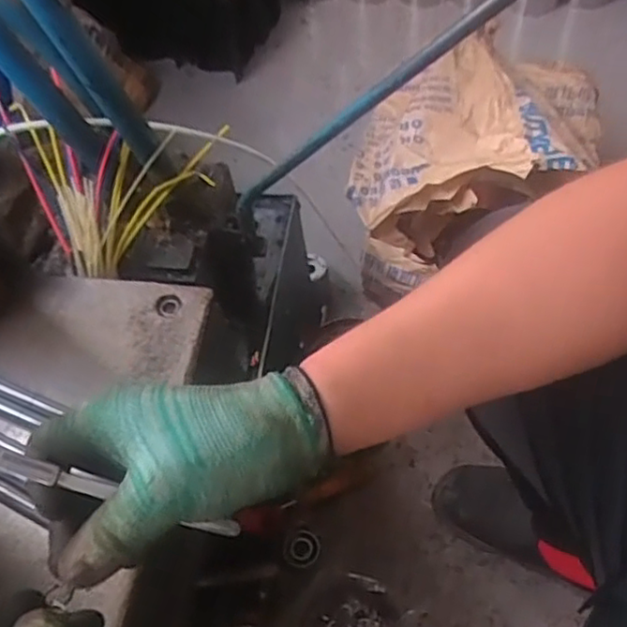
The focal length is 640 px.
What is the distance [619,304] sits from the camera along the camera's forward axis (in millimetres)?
331

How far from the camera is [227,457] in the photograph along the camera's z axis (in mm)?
294

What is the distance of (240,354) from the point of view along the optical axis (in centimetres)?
67.1

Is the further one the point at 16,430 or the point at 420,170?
the point at 420,170

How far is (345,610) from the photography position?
0.73 metres

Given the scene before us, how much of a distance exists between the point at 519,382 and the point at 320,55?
1254mm

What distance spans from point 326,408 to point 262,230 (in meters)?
0.51

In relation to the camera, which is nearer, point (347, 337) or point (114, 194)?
point (347, 337)

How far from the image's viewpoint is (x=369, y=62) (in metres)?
1.42

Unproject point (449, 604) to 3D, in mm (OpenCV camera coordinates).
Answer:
(168, 360, 744)

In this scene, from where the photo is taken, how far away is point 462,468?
813 mm

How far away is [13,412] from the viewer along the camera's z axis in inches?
17.72

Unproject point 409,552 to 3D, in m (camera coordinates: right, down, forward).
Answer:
(0.123, 0.306, 0.781)

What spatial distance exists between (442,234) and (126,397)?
0.69 m

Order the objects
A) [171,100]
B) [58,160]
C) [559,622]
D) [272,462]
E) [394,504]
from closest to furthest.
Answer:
[272,462], [58,160], [559,622], [394,504], [171,100]

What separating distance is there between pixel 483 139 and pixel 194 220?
17.65 inches

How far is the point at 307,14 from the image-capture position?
1525 mm

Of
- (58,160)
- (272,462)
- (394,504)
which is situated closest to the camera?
(272,462)

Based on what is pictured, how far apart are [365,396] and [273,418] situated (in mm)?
52

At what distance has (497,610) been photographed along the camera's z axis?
737 millimetres

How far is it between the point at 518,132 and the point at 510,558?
568mm

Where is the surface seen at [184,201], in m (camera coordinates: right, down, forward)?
(-0.125, -0.107, 0.665)

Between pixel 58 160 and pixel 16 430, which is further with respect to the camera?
pixel 58 160
